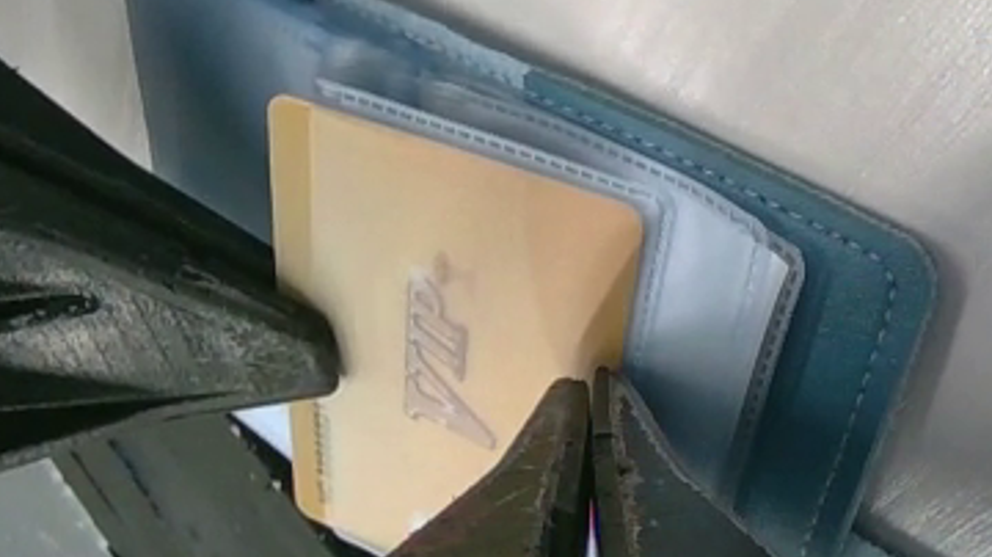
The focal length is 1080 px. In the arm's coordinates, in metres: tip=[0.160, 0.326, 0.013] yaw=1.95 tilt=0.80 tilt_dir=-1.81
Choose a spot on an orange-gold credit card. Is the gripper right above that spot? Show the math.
Orange-gold credit card: pixel (434, 310)
Spot straight below the gripper: (617, 384)
Offset right in the image: about -0.025 m
Offset up in the image: about 0.009 m
Image right, in the arm's axes = (cos(yaw), sin(yaw)) = (cos(1.95), sin(1.95)) = (-0.370, 0.929)
Image up, in the arm's axes = (-sin(yaw), cos(yaw)) = (-0.929, -0.370)
Move = offset right * image right + offset up * image up = -0.025 * (-0.370, 0.929) + 0.009 * (-0.929, -0.370) = (0.001, -0.027) m
Target = tip + move = (0.160, 0.326) + (0.001, -0.027) = (0.161, 0.299) m
Length of the move = sqrt(0.001^2 + (-0.027)^2) = 0.027 m
Lined up (within 0.02 m)? 0.027 >= 0.02, so no
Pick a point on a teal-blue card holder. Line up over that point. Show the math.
Teal-blue card holder: pixel (858, 329)
Spot straight below the gripper: (617, 384)
Offset right in the image: about 0.037 m
Offset up in the image: about 0.024 m
Image right, in the arm's axes = (cos(yaw), sin(yaw)) = (cos(1.95), sin(1.95)) = (-0.370, 0.929)
Image up, in the arm's axes = (-sin(yaw), cos(yaw)) = (-0.929, -0.370)
Move = offset right * image right + offset up * image up = 0.037 * (-0.370, 0.929) + 0.024 * (-0.929, -0.370) = (-0.036, 0.025) m
Target = tip + move = (0.160, 0.326) + (-0.036, 0.025) = (0.124, 0.351) m
Length of the move = sqrt((-0.036)^2 + 0.025^2) = 0.044 m
Already lined up (within 0.02 m)? 0.044 >= 0.02, so no
